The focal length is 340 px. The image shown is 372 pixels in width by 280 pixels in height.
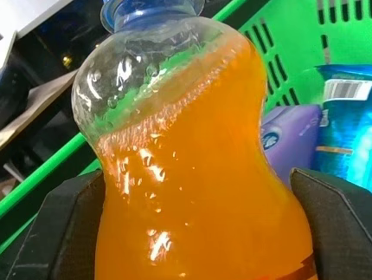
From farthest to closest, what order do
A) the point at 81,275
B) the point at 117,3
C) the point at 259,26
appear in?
the point at 259,26, the point at 117,3, the point at 81,275

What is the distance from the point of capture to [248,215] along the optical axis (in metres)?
0.082

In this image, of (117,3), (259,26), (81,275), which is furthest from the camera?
(259,26)

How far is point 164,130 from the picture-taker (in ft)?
0.285

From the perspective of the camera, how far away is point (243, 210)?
8.2 centimetres

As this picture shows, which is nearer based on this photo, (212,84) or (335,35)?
(212,84)

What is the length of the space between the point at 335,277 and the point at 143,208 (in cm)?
4.8

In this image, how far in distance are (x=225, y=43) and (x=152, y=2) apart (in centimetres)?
2.4

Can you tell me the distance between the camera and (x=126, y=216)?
0.283 feet

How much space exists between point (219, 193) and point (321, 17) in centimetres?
32.1

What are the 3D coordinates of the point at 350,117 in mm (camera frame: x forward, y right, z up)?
(245, 115, 15)

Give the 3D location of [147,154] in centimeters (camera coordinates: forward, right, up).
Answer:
(8.8, -1.0, -0.4)

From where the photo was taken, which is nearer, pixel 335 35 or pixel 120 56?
pixel 120 56

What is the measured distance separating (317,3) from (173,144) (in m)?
0.316

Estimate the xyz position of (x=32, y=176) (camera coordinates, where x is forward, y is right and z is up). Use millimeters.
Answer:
(229, -106, -25)

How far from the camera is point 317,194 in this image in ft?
0.286

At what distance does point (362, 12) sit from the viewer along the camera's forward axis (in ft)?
1.052

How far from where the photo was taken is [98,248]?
0.087 metres

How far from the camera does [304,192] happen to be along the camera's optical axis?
0.307 feet

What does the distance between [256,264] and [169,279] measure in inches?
0.79

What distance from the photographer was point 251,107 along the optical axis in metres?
0.096

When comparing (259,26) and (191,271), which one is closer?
(191,271)

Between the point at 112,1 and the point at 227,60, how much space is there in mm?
40
